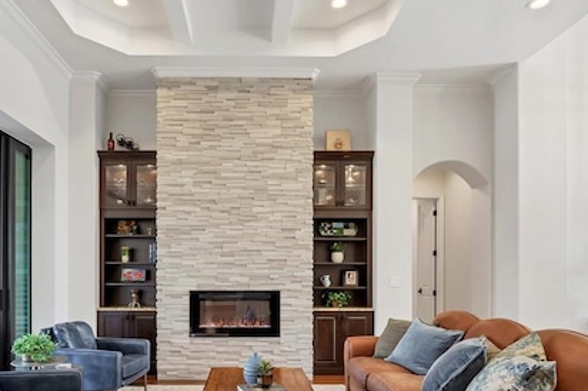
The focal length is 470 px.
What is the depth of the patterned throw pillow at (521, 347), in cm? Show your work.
Edge pixels: (489, 360), (546, 357)
Actual size ≈ 33.3 cm
Apparent size = √((546 - 489)² + (360 - 357)²) = 57 px
Distance = focal length · actual size / apparent size = 470 · 33.3 / 57 = 274.6 cm
